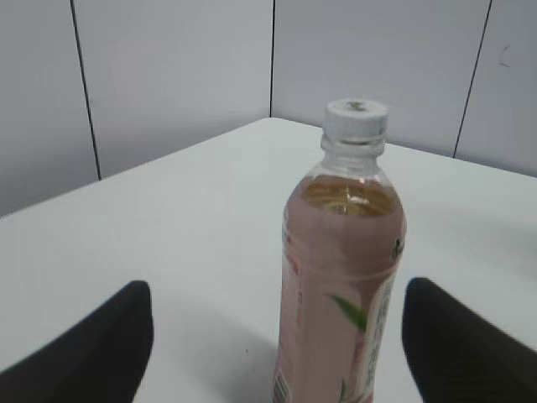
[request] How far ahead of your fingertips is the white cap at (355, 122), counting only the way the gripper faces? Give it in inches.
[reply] ~3.2 in
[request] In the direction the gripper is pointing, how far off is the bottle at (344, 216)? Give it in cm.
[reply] ~7.5 cm
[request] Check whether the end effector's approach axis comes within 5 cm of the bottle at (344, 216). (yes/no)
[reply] Yes
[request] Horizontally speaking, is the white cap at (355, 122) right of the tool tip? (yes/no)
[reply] Yes
